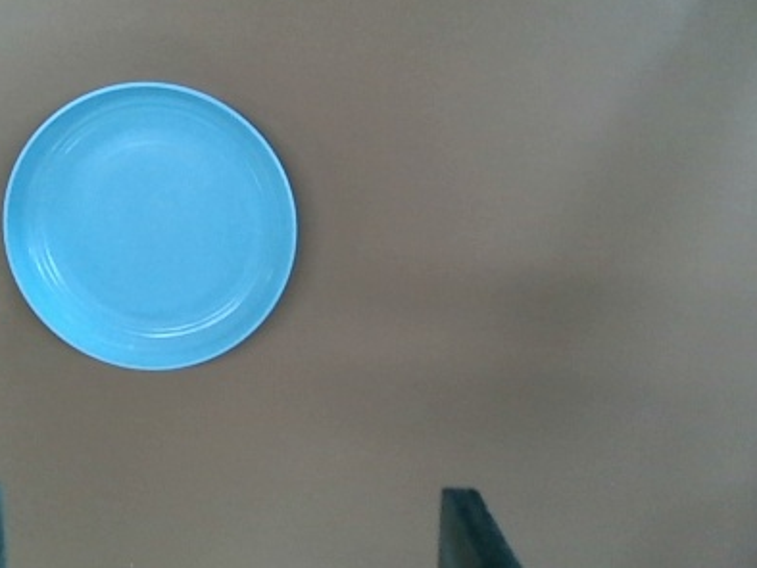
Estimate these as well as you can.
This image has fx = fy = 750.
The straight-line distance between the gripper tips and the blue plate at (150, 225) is 377mm.
